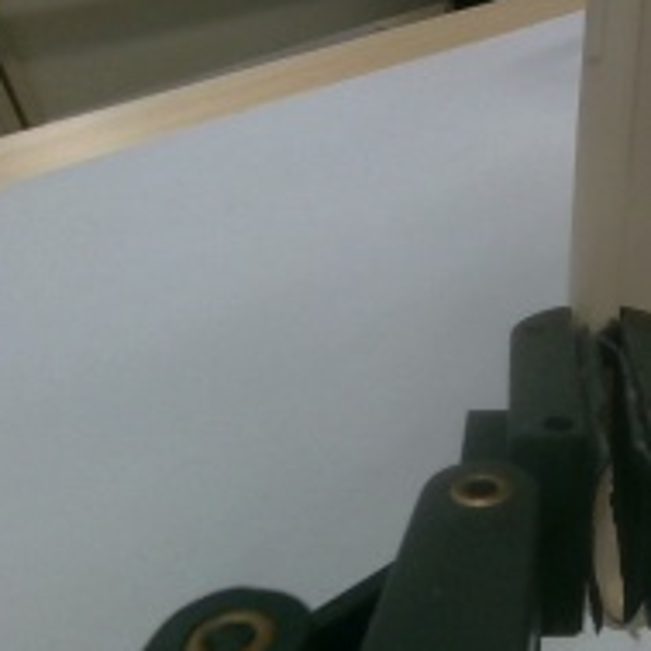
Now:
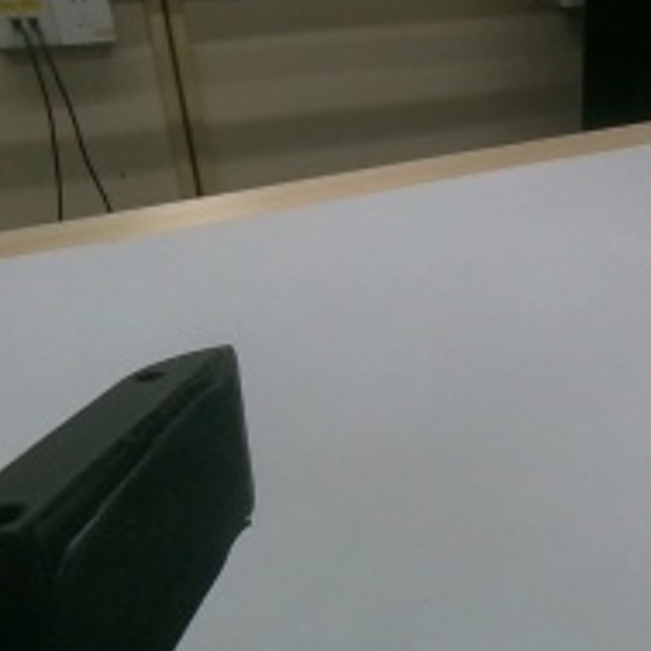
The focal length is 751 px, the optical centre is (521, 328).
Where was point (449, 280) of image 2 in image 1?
[210, 283]
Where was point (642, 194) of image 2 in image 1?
[474, 119]
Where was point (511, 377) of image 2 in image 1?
[273, 441]
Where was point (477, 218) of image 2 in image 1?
[260, 176]
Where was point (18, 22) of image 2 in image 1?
out of view
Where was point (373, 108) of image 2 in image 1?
out of view
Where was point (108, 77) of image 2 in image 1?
out of view
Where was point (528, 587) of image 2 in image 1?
out of view
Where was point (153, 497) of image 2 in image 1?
on the gripper
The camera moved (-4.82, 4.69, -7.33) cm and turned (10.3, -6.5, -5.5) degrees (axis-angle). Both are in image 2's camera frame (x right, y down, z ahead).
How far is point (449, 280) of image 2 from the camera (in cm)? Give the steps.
In image 1: (210, 283)
Lens distortion: small
With the camera's turn undone = (210, 283) rotated by (-10.3, 6.5, 5.5) degrees = (304, 393)
Shift in x = 304 - 449 = -145 px
Pixels from centre = 304 - 521 = -217 px
Depth = (focal length * move right - pixels from centre * move ahead) / shift = (751 * (-4.82) - (-217) * (-7.33)) / (-145) = (-3619.82 - 1590.61) / (-145) = -5210.43 / (-145) = 35.9 cm
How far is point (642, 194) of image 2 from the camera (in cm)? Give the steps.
In image 1: (474, 119)
Lens distortion: small
With the camera's turn undone = (474, 119) rotated by (-10.3, 6.5, 5.5) degrees = (573, 259)
Shift in x = 573 - 642 = -69 px
Pixels from centre = 573 - 521 = 52 px
Depth = (focal length * move right - pixels from centre * move ahead) / shift = (751 * (-4.82) - 52 * (-7.33)) / (-69) = (-3619.82 - (-381.16)) / (-69) = -3238.66 / (-69) = 46.9 cm
